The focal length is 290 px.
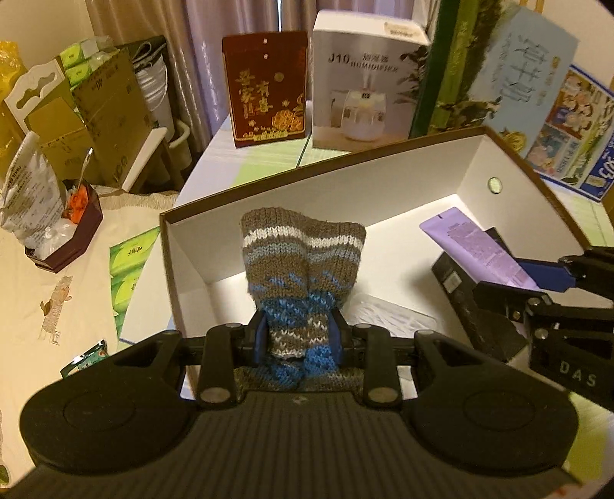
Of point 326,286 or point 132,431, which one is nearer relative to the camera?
point 132,431

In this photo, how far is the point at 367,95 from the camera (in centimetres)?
31.2

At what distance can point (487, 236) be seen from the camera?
0.538ft

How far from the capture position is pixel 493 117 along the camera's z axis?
0.290 metres

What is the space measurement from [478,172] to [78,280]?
885 mm

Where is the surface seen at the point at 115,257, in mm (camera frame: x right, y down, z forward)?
(-392, 31, 517)

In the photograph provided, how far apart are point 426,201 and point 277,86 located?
240 millimetres

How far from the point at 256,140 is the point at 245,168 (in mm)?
52

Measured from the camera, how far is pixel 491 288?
140mm

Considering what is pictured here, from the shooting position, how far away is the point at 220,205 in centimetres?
20.5

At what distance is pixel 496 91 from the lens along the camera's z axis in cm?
25.7

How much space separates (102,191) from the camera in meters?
0.764

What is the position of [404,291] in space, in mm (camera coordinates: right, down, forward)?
(107, 49, 276)

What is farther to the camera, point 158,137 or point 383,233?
point 158,137

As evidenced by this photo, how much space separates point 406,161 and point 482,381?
0.752 feet

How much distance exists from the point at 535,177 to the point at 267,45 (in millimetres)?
334

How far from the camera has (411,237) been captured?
1.016 ft

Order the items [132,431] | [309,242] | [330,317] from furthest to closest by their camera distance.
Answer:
[309,242] → [330,317] → [132,431]

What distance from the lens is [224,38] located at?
0.264 meters

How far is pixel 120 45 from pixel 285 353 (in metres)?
1.683

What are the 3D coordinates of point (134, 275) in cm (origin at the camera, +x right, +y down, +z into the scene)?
(-32.2, 6.2, 49.0)

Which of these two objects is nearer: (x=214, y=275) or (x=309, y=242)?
(x=309, y=242)

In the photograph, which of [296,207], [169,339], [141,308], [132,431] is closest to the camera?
[132,431]
